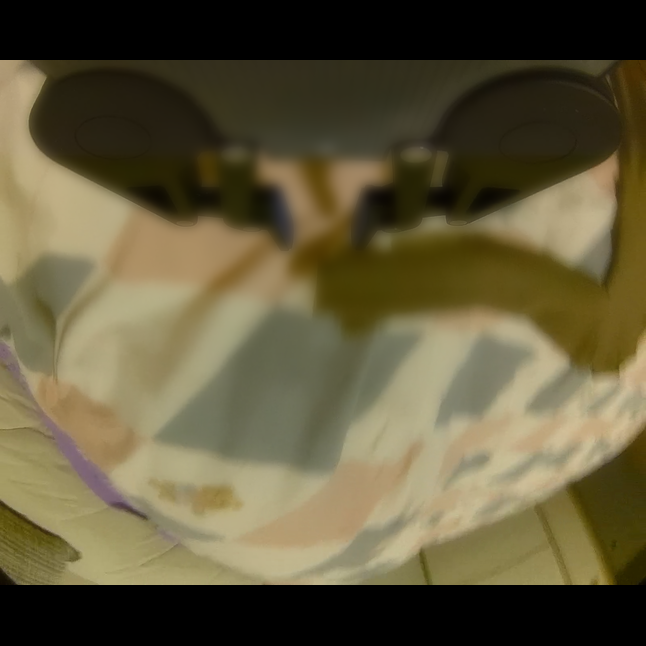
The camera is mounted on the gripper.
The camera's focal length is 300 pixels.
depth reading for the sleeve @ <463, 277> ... 212 mm
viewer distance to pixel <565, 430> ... 483 mm
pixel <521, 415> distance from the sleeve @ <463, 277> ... 345 mm
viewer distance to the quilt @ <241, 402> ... 173 mm
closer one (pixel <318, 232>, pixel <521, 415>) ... Pixel <318, 232>
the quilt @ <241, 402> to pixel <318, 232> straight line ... 111 mm
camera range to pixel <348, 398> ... 186 mm
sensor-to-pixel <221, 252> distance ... 159 mm
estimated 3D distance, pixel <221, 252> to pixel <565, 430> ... 759 mm
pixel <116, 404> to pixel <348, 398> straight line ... 159 mm
